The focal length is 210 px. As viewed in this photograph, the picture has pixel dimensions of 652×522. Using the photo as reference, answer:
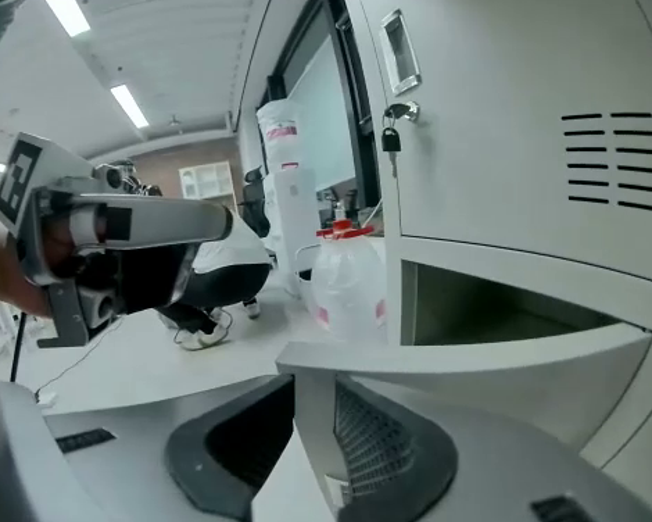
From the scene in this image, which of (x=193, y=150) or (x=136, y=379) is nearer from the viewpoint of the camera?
(x=136, y=379)

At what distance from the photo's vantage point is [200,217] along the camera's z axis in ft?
0.390

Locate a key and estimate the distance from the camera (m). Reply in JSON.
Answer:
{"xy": [391, 135], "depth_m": 0.198}

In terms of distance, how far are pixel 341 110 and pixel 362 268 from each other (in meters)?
1.432

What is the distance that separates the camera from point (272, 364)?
0.774 metres

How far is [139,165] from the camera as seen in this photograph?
3137mm

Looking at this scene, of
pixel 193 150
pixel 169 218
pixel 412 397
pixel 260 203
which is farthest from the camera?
pixel 193 150

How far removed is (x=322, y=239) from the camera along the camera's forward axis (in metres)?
0.729

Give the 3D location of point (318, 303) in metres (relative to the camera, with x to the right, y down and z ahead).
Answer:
(-0.026, 0.145, 0.707)

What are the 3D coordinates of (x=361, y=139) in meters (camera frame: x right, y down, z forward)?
(0.232, -0.779, 1.250)

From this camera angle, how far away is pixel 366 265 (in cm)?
61.6

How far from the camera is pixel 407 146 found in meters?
0.216

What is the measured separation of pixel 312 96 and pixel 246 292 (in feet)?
6.225

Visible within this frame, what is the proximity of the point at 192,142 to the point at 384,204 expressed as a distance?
4.886 metres

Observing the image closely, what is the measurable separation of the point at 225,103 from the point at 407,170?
14.775 ft

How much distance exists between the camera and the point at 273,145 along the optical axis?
4.122 ft

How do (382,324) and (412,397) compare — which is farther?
(382,324)

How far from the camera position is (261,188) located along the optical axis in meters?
2.398

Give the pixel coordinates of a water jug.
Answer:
[350, 276]
